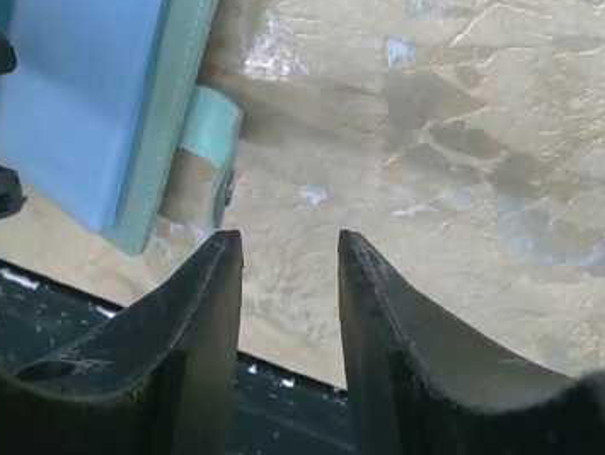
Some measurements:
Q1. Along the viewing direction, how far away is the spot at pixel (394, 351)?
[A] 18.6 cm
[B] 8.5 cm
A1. [B] 8.5 cm

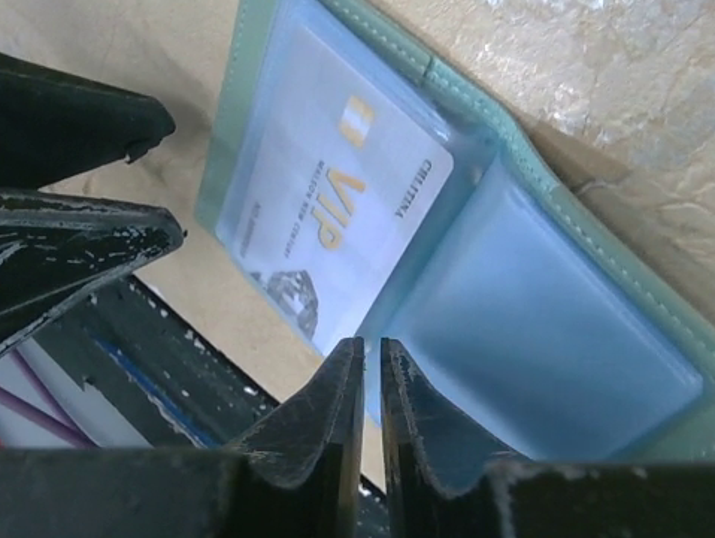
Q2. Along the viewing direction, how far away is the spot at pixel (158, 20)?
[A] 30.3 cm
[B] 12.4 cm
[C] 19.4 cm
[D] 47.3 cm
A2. [C] 19.4 cm

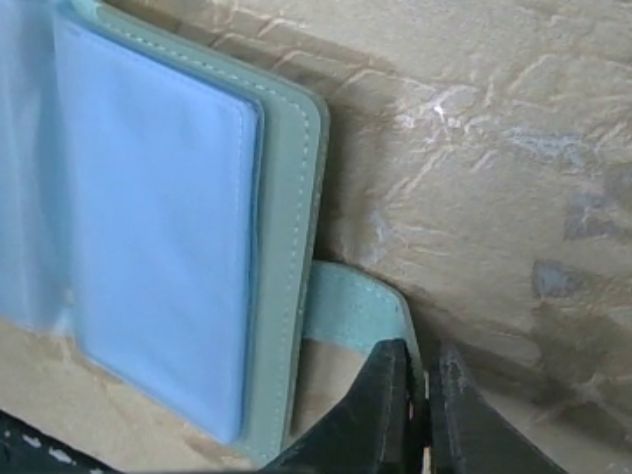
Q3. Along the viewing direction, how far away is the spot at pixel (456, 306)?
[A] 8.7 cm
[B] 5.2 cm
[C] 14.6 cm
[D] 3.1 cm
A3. [C] 14.6 cm

